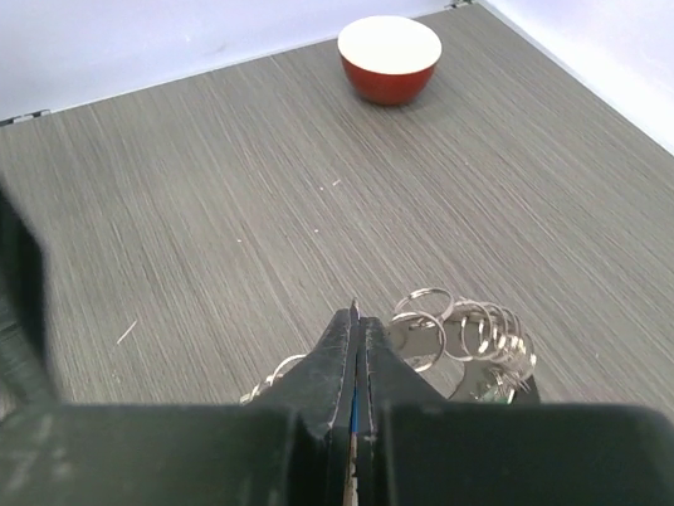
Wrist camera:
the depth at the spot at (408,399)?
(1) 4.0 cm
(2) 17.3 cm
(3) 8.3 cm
3
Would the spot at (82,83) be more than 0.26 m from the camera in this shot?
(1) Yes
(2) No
1
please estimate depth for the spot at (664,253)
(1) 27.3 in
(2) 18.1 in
2
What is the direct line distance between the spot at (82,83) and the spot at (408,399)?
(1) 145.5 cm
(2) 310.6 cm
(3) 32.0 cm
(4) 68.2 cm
4
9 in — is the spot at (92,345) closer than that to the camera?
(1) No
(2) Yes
1
